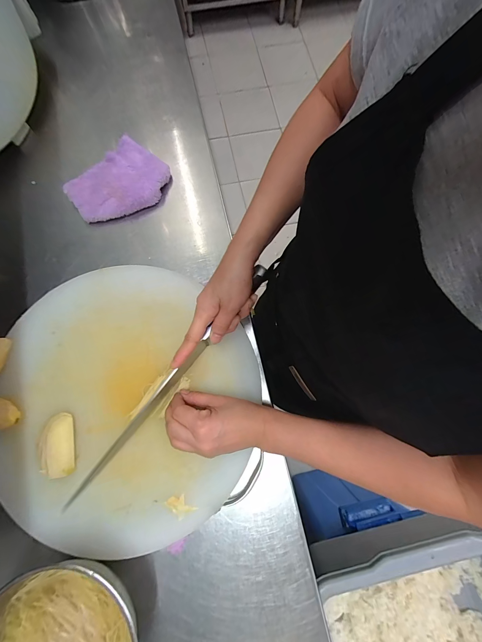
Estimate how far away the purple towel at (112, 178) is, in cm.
43.8
